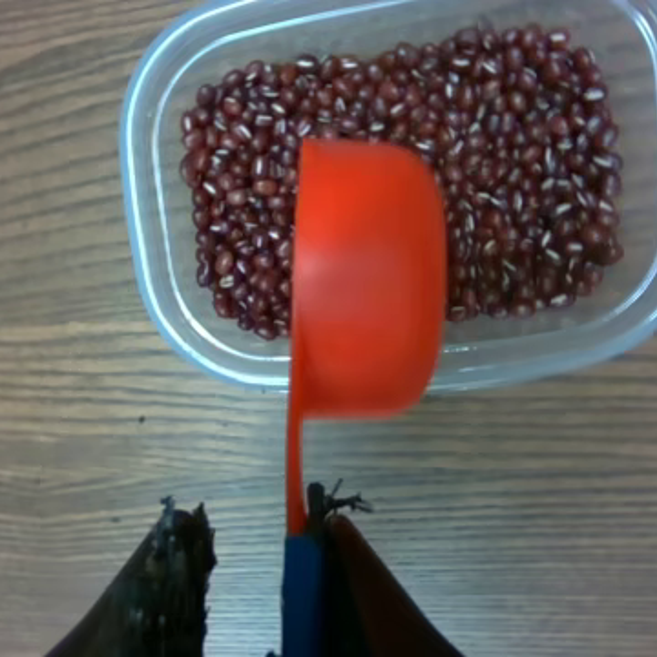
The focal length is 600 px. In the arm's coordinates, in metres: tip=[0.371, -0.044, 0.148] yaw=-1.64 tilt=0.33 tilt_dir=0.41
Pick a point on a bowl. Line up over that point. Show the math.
Bowl: at (645, 35)
Where the gripper would land: (330, 361)
Gap right in the picture ~ 0.085 m
Gap up in the picture ~ 0.102 m
Picture right, in the arm's axes = (cos(yaw), sin(yaw)) = (cos(-1.64), sin(-1.64)) = (-0.069, -0.998)
Picture up, in the arm's axes = (-sin(yaw), cos(yaw)) = (0.998, -0.069)
Move = gap right * picture right + gap up * picture up = 0.085 * (-0.069, -0.998) + 0.102 * (0.998, -0.069) = (0.096, -0.092) m
Target = tip + move = (0.371, -0.044) + (0.096, -0.092) = (0.467, -0.136) m
Length of the move = sqrt(0.096**2 + (-0.092)**2) = 0.133 m
Lined up before the move (within 0.02 m)? 0.133 >= 0.02, so no
